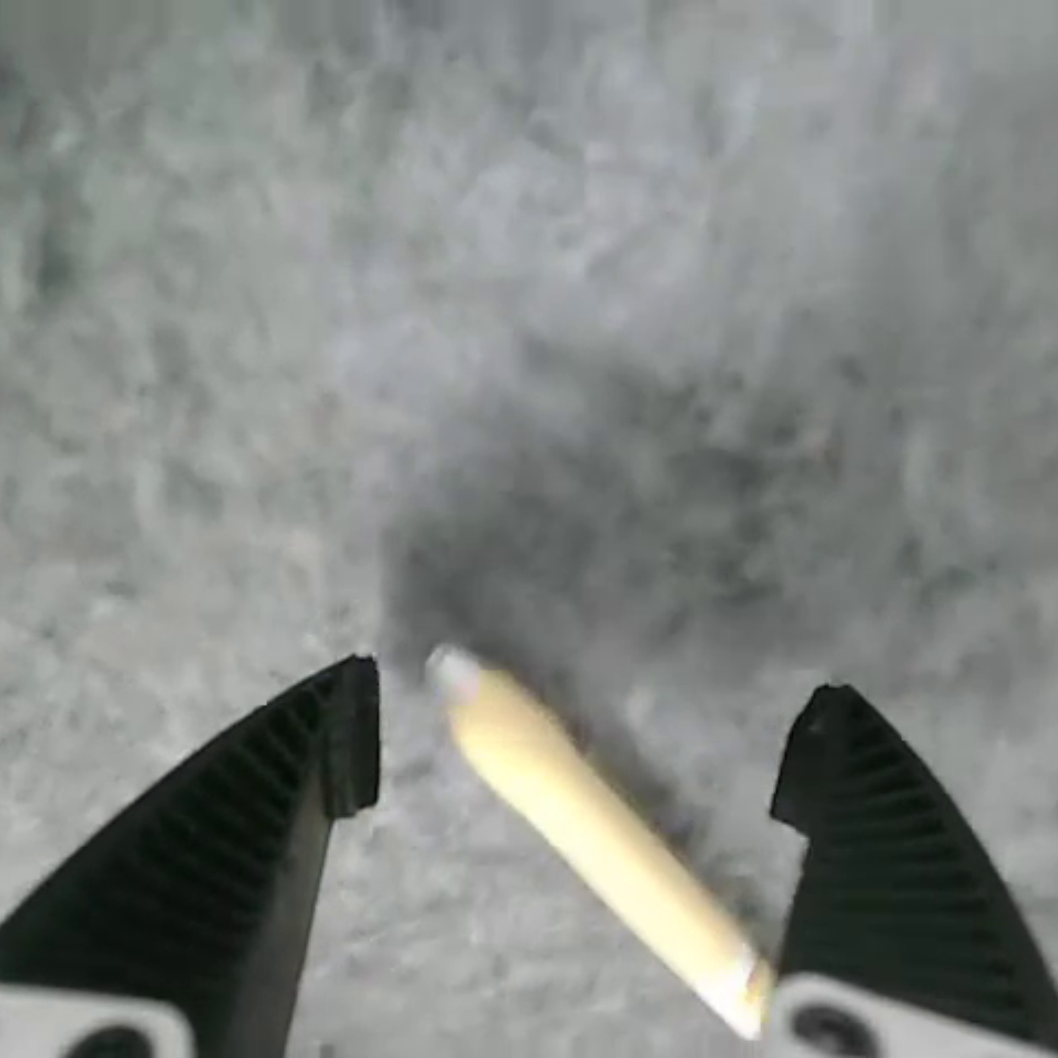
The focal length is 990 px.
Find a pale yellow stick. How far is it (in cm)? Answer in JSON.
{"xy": [585, 829], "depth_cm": 13.3}
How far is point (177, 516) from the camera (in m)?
0.12
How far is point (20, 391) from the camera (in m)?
0.11
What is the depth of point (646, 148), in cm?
9.2
